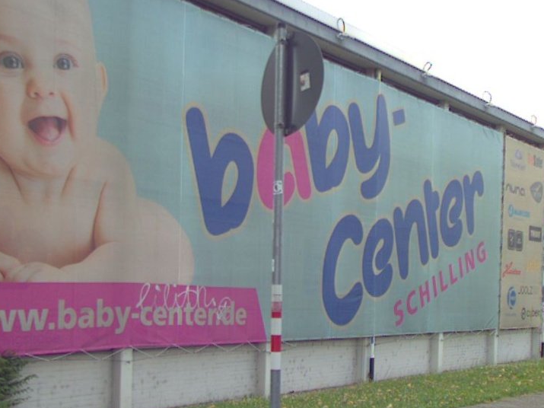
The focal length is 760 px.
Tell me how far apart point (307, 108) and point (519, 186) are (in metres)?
22.0

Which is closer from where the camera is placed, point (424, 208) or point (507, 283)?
point (424, 208)

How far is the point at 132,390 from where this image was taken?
12.3m

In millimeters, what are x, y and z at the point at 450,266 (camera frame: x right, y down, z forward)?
(4936, 1703, 21227)

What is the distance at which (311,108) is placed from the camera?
445cm

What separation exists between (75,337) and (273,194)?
540cm

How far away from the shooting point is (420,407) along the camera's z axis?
9.31m

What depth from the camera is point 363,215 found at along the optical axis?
17.8 metres

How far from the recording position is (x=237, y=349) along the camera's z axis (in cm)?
1474

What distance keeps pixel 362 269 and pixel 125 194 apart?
7144 millimetres

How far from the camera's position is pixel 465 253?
863 inches

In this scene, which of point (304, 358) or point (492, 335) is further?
point (492, 335)

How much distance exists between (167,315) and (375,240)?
22.3ft

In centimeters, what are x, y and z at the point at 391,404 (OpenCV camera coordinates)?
(153, 248, 962)

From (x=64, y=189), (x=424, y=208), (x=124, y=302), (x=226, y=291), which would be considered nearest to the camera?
(x=64, y=189)

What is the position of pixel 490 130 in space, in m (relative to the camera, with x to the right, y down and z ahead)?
(6.50, -2.07, 23.47)

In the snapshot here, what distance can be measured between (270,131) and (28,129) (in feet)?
18.1

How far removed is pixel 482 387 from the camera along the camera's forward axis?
39.6ft

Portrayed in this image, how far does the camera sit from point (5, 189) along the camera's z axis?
10681 mm

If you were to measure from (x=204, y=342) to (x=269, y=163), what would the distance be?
3.80 metres

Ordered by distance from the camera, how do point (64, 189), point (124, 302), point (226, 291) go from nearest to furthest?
point (64, 189), point (124, 302), point (226, 291)

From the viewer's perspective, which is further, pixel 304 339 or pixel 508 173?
pixel 508 173

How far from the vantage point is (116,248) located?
40.0 feet
